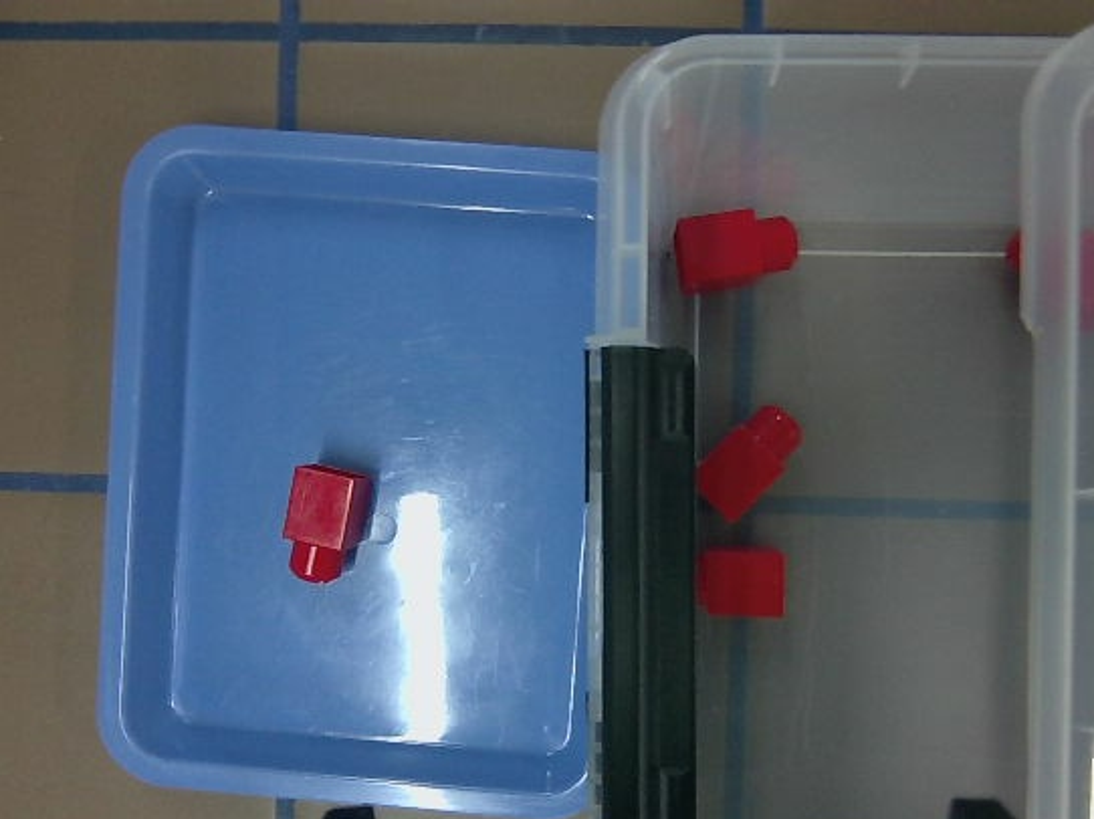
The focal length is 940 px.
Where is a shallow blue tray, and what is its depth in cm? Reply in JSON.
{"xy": [366, 303], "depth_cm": 45.4}
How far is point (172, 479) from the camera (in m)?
0.460
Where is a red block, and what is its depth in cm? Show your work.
Pixel: (737, 579)
Edges: (740, 549), (740, 616)
Size in pixels = 616 - 549 = 67 px
Actual size: about 3.1 cm
Depth = focal length * actual size / size in pixels = 940 * 3.1 / 67 = 43.5 cm
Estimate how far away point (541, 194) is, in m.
0.446
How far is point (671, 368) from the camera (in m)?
0.276
